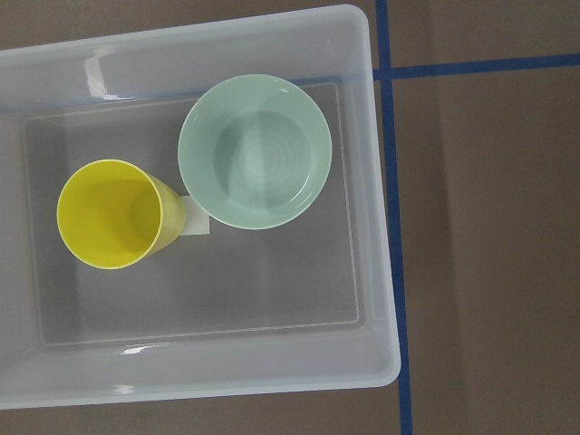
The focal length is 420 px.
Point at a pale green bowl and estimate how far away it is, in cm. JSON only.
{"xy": [256, 150], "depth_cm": 36.6}
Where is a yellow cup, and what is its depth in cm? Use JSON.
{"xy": [112, 215], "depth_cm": 35.1}
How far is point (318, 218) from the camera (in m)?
0.366
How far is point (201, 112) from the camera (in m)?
0.341
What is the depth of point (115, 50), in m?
0.284
